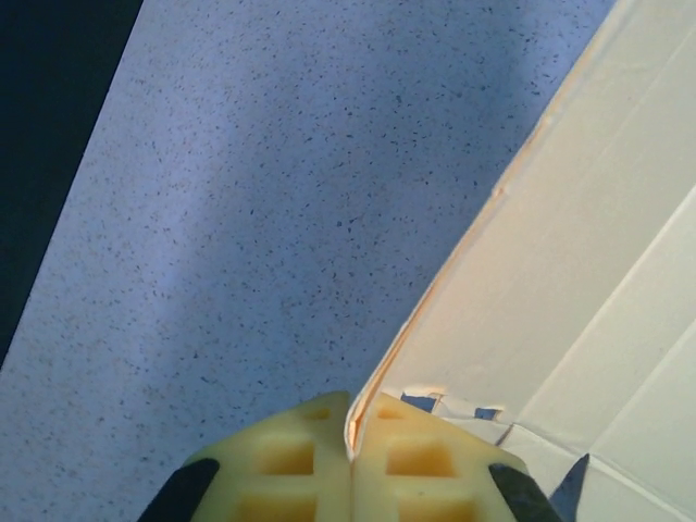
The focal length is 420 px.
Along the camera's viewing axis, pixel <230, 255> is 31.0 centimetres out.
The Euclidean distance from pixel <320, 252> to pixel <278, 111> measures 13.2 centimetres.
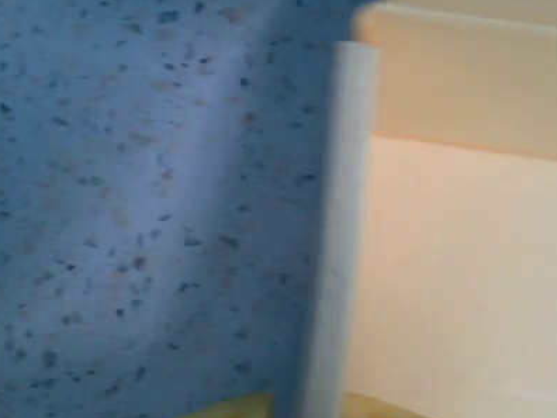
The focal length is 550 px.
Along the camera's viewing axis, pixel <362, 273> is 11.6 centimetres out.
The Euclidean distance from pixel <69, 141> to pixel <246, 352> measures 6.4 centimetres.
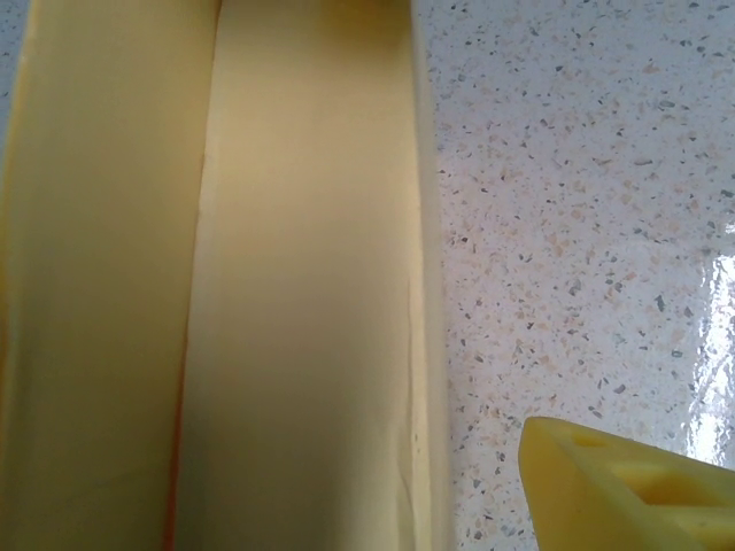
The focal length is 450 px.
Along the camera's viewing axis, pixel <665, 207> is 16.4 centimetres out.
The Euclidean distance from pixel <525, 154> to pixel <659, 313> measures 7.7 centimetres.
